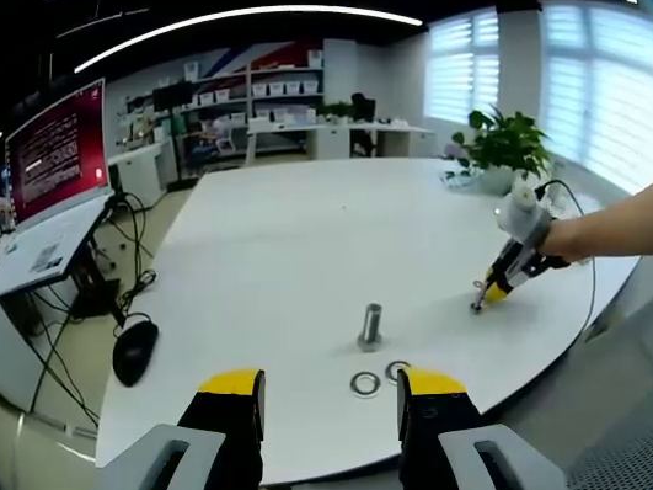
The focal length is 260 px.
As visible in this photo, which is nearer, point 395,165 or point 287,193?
point 287,193

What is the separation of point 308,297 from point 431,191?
0.660m

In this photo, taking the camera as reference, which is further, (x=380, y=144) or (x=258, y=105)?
(x=258, y=105)

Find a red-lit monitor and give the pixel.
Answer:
[57,147]

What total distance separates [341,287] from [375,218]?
28.5cm

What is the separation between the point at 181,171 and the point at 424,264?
14.164 feet

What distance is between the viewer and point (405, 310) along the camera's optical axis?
382mm

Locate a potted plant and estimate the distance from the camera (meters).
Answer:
(503,147), 0.771 meters

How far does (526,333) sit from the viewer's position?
1.033 feet

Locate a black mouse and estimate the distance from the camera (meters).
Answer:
(135, 352), 0.270 meters

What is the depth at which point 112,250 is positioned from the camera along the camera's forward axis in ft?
6.933

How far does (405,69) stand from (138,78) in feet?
18.967

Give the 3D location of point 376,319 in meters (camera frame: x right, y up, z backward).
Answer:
(0.061, -0.090, -0.302)

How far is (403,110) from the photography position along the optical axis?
15.014ft

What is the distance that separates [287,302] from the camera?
40.4 centimetres

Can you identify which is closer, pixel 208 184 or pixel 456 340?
pixel 456 340

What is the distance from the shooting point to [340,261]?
0.500 m

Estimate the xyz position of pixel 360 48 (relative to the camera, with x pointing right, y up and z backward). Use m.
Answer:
(0.767, 4.404, -4.591)

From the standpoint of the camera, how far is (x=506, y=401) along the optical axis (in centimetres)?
23.3

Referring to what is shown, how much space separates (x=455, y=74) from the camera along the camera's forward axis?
2.894m
